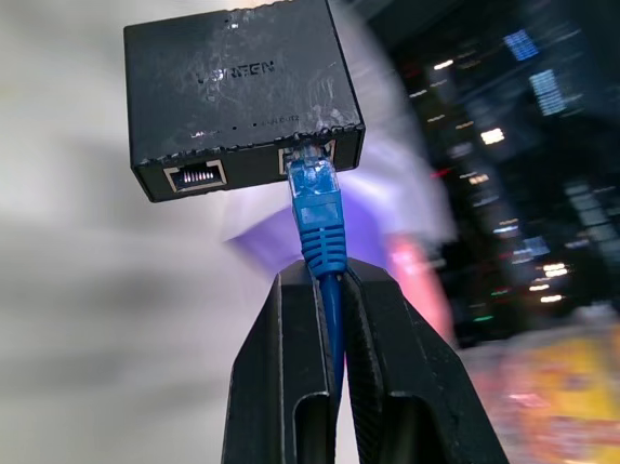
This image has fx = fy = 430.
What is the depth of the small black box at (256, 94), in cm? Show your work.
Real size ≈ 5.4 cm
Endpoints: (129, 116), (349, 79)
Size in the image = sqrt((349 - 129)^2 + (116 - 79)^2) = 223 px
Depth = focal length * real size / size in the image = 430 * 5.4 / 223 = 10.4 cm
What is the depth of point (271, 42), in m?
0.108
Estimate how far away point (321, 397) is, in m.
0.061
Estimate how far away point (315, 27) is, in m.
0.109
